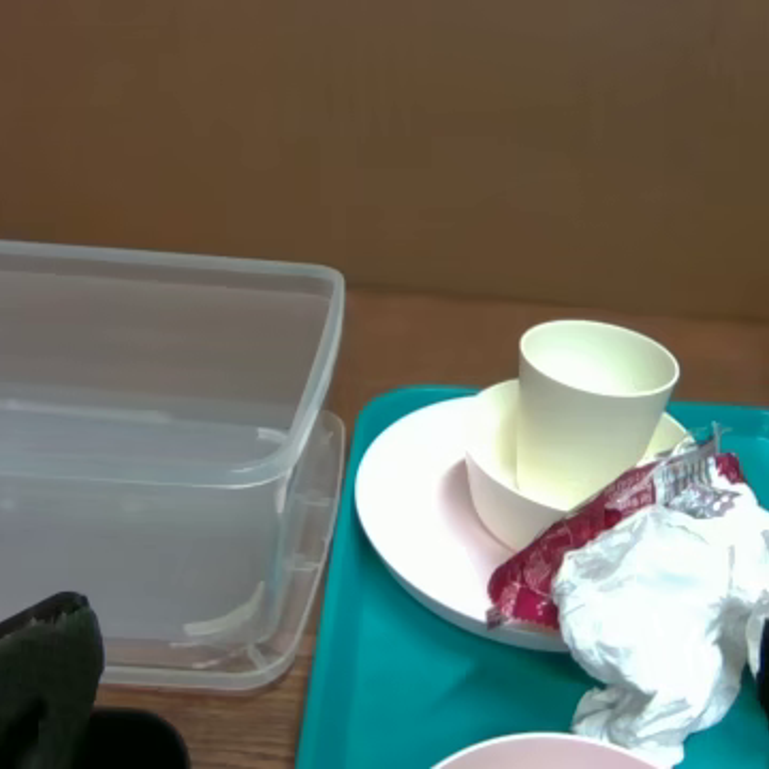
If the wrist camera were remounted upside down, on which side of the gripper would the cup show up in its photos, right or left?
left

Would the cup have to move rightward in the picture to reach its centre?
no

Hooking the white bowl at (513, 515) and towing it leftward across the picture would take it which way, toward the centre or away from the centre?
toward the centre

